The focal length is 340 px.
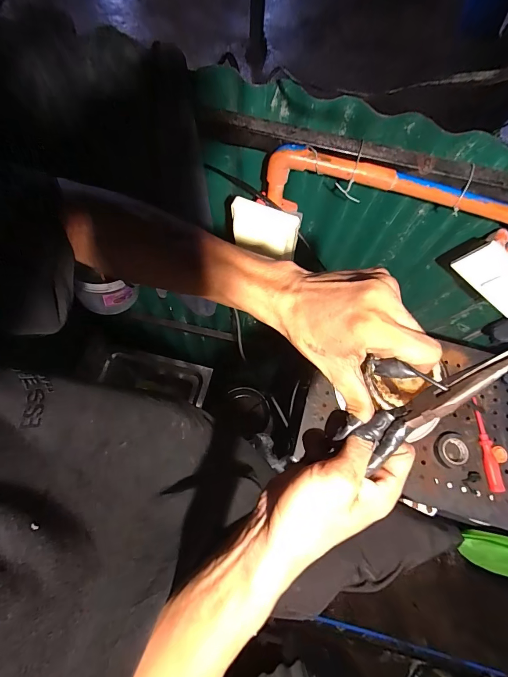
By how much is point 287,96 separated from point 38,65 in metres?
0.298

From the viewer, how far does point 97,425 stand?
30.5 centimetres

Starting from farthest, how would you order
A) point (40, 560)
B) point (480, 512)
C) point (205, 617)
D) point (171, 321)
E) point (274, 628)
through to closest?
1. point (274, 628)
2. point (171, 321)
3. point (480, 512)
4. point (205, 617)
5. point (40, 560)

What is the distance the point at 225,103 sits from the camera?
16.13 inches

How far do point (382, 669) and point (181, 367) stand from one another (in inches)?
71.66

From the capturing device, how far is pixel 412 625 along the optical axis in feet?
6.002

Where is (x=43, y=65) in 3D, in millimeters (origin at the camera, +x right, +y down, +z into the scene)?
(-250, -323, 404)

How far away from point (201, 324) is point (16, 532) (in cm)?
96.7

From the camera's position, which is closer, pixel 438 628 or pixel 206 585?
pixel 206 585

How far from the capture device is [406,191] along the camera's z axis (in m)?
0.414

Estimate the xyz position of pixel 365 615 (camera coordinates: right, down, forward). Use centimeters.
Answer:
(61.5, 153.5, 188.5)

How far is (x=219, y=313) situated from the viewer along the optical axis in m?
1.086

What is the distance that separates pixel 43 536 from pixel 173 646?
0.408 ft

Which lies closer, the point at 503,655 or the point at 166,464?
the point at 166,464

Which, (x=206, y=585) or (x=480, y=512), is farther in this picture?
(x=480, y=512)

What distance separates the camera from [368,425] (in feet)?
0.773

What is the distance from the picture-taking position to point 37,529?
7.87 inches

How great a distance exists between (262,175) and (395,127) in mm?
187

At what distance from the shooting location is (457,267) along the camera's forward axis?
49.8cm

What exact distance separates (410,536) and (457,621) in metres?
1.989

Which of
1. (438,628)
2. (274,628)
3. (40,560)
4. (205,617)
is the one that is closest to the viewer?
(40,560)

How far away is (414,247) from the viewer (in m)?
0.587

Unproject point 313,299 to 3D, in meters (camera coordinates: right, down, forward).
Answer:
(0.042, -0.027, 0.239)
